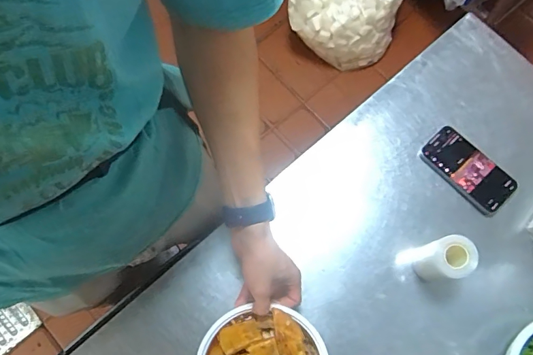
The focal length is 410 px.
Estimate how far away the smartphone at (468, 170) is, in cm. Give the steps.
Opposite edges: (431, 137), (505, 203)
True span across the view ~ 15.1 cm
Apparent span = sqrt((505 - 431)**2 + (203 - 137)**2) = 99 px
Distance = focal length * true span / apparent span = 410 * 15.1 / 99 = 62.5 cm
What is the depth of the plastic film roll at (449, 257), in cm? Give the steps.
Opposite edges: (412, 263), (479, 259)
True span across the view ~ 9.2 cm
Apparent span = sqrt((479 - 412)**2 + (263 - 259)**2) = 67 px
Distance = focal length * true span / apparent span = 410 * 9.2 / 67 = 56.3 cm
